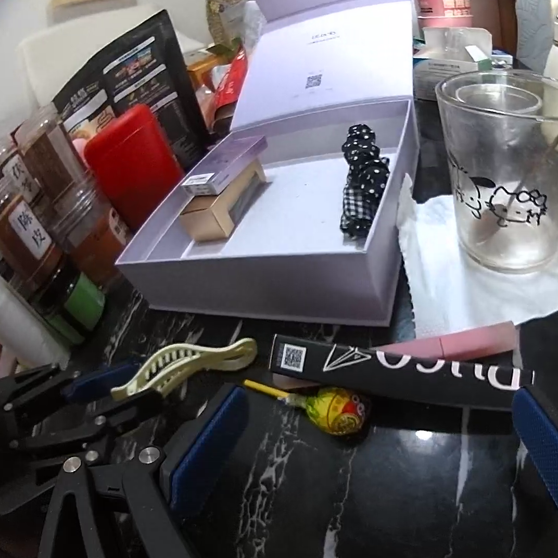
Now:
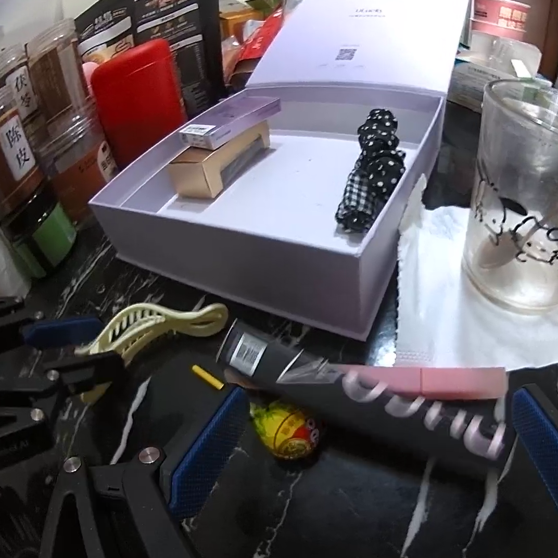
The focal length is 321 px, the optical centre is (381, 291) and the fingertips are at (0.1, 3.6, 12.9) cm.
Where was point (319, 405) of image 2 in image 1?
[359, 385]
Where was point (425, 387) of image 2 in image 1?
[446, 351]
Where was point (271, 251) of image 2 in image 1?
[290, 267]
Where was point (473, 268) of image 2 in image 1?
[469, 245]
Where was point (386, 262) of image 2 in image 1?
[392, 256]
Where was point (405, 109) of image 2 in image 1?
[379, 119]
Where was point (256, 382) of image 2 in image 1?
[305, 379]
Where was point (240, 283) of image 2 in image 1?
[269, 303]
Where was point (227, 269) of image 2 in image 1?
[255, 293]
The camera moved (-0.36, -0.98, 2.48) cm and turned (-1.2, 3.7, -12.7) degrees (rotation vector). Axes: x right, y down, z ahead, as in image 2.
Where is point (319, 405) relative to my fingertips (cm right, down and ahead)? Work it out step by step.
In image 1: (359, 385)
Lens distortion: too large to triangulate
Estimated depth ≈ 10.8 cm
Right of the camera ≈ -2.2 cm
Down from the camera ≈ 4.1 cm
From the fingertips = (right, down, depth) - fingertips = (-2.2, 4.1, 10.8) - (0.1, 3.6, 12.9) = (-2.3, 0.5, -2.1) cm
Between the fingers? maybe
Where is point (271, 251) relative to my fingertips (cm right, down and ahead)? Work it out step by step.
In image 1: (290, 267)
Lens distortion: too large to triangulate
Estimated depth ≈ 13.0 cm
Right of the camera ≈ -4.7 cm
Down from the camera ≈ -1.7 cm
From the fingertips = (right, down, depth) - fingertips = (-4.7, -1.7, 13.0) - (0.1, 3.6, 12.9) = (-4.8, -5.3, 0.1) cm
Between the fingers? no
